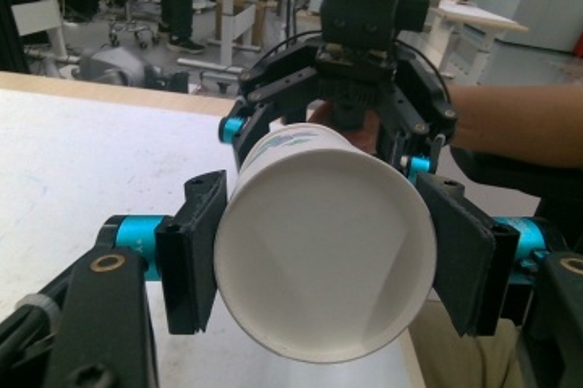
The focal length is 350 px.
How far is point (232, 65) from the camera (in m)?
2.69
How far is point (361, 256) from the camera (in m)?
0.09
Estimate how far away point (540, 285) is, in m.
0.07
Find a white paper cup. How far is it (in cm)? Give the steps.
Location: (324, 246)
Edges: (274, 351), (371, 157)
Apparent span = √((371 - 274)² + (351 - 157)²) = 217 px
Actual span ≈ 5.3 cm
Distance from the camera = focal length × actual span / apparent span = 350 × 5.3 / 217 = 8.5 cm
